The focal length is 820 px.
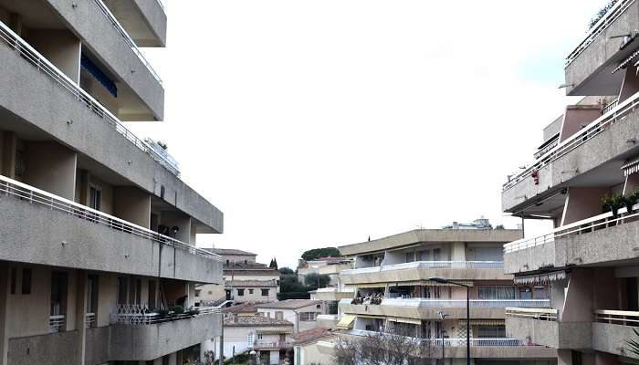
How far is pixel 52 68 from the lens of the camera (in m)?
17.0

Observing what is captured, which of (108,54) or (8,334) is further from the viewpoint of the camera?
(108,54)

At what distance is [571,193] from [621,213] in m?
4.76

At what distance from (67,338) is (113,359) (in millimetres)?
3778

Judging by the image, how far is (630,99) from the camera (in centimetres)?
1967

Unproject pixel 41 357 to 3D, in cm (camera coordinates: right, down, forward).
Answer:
(-614, 386, 1819)

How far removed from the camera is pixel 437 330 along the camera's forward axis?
50125 mm

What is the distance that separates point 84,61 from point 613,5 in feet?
45.8

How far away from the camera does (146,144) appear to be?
2559 centimetres

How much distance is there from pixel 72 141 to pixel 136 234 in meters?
6.06

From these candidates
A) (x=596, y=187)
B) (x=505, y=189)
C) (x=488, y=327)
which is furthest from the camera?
(x=488, y=327)

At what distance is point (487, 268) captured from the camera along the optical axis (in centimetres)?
5022

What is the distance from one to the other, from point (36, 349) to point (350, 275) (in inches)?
1959

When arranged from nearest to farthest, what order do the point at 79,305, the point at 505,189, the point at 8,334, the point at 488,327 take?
the point at 8,334, the point at 79,305, the point at 505,189, the point at 488,327

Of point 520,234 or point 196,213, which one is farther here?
point 520,234

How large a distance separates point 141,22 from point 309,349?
146 ft

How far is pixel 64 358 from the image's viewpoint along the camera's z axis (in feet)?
65.1

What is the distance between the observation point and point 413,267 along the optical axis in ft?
171

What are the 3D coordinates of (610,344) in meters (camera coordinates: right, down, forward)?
(7.70, 4.29, 21.80)

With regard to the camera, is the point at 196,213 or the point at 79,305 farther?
the point at 196,213

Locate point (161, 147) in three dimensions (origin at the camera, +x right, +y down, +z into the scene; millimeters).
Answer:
(-5589, -1240, 29047)

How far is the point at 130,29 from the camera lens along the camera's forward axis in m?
27.6

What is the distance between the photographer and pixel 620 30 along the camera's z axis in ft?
66.6
